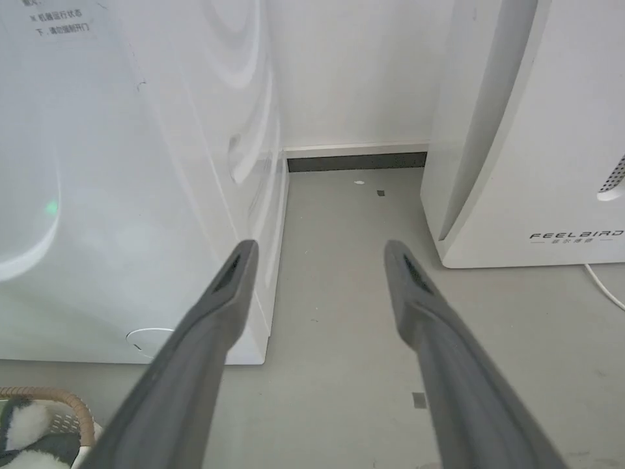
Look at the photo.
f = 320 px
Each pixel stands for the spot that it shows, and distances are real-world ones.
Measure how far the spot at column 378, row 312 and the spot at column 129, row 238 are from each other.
Approx. 15.8in.
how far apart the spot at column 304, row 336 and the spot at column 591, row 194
Approx. 18.2in.
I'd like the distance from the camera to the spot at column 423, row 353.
Approx. 3.2in.
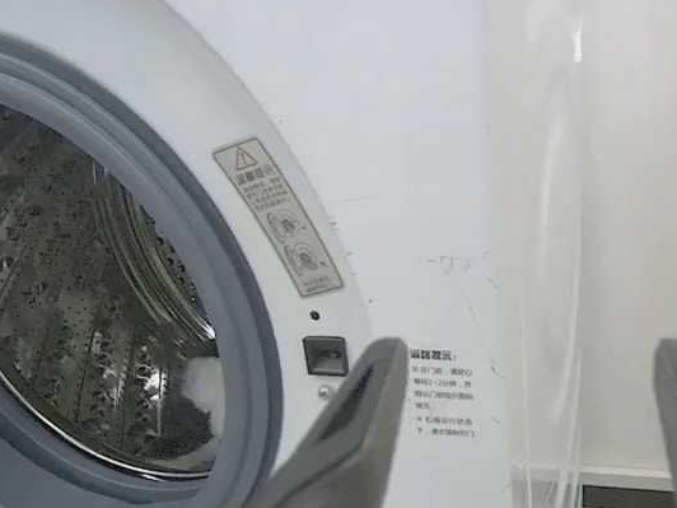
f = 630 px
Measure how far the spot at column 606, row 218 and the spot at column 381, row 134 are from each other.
Approx. 21.5in.
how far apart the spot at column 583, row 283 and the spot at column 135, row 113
Approx. 23.0in.
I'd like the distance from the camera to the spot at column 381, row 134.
Approx. 10.9in.
